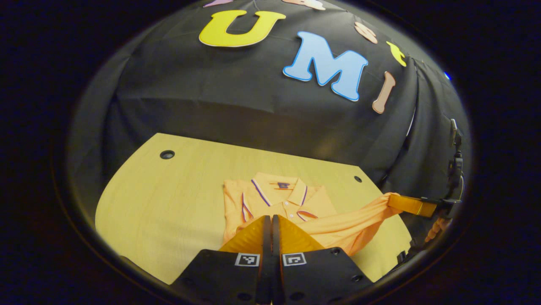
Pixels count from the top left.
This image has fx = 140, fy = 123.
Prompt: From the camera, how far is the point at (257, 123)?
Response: 522mm.

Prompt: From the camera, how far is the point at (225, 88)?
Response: 433mm.

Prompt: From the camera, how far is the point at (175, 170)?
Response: 348mm.

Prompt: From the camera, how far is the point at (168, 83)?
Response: 366mm.

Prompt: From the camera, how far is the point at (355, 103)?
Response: 490mm.

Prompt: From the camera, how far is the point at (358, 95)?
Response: 461mm.

